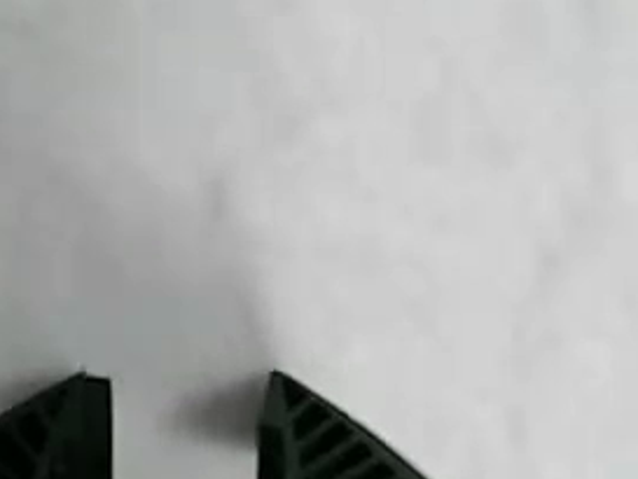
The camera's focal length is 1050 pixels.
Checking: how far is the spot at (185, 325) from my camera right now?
~14.2 centimeters

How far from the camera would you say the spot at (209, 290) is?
~14.2 centimeters

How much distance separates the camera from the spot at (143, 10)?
~13.0 centimeters

